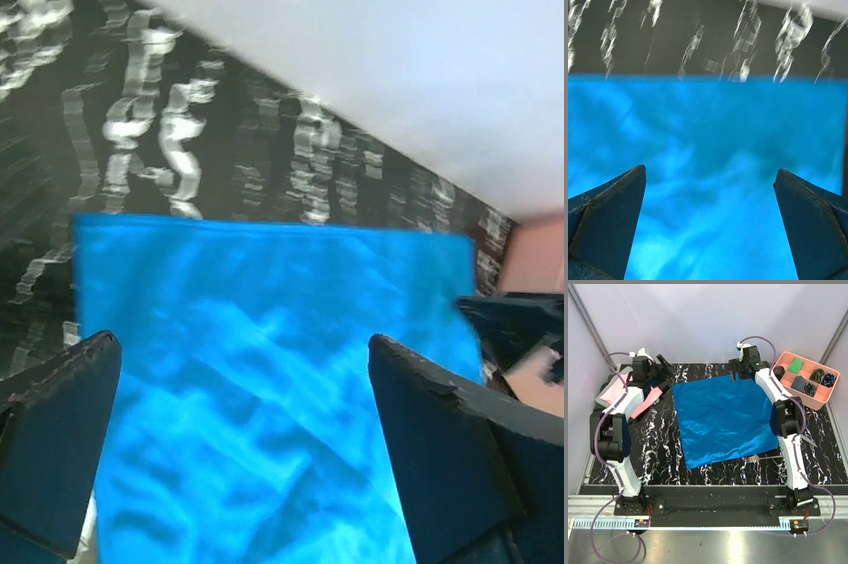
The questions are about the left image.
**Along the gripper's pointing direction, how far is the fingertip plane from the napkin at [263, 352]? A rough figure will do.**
Still 11 cm.

